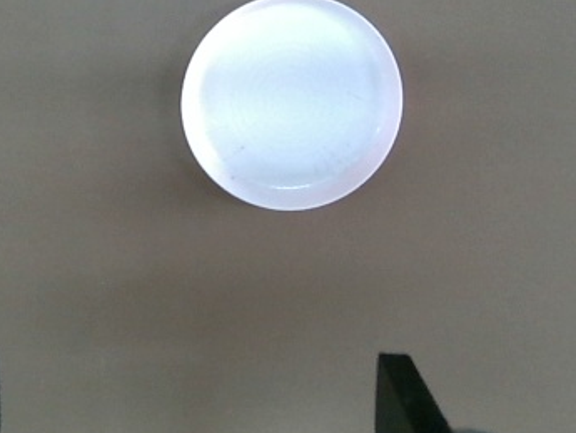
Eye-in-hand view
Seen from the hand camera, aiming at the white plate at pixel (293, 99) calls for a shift up.
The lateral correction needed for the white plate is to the right.
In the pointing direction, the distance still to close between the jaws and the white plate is 398 mm.
